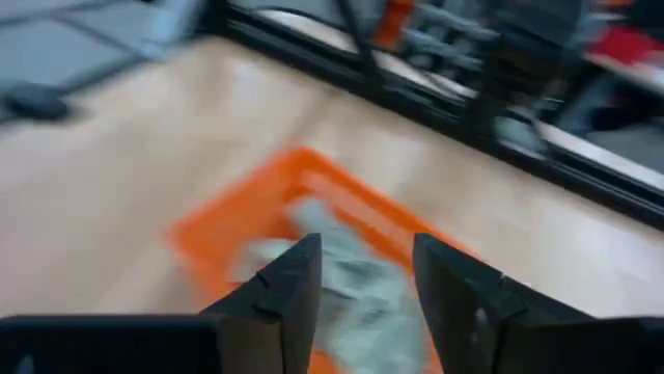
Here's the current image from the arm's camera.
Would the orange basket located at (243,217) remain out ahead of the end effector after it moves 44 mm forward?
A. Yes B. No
A
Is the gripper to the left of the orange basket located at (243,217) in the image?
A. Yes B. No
B
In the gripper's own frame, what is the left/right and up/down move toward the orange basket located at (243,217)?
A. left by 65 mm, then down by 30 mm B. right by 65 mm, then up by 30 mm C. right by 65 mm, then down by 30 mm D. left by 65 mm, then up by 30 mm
A
